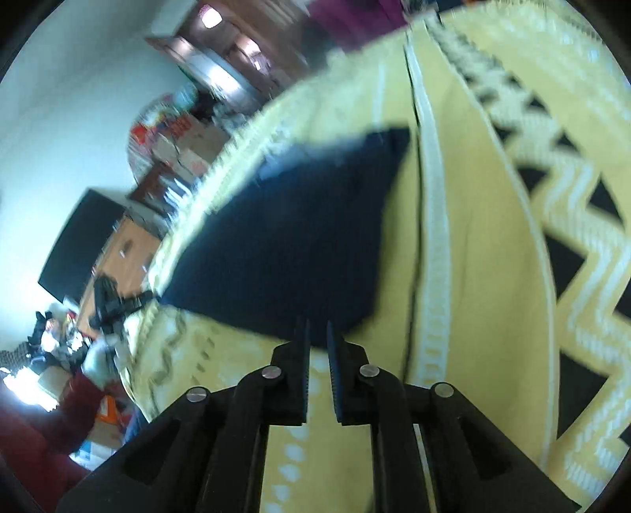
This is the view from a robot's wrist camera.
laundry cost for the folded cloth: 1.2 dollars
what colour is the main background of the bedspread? it's a pale yellow.
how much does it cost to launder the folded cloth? 1.2 dollars
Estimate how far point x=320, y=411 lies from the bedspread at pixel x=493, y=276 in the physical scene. That's roughly 0.140 meters.
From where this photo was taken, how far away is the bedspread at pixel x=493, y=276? 0.113 meters from the camera.
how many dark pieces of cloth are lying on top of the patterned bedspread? there is one.
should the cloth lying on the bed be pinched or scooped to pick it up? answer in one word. pinched
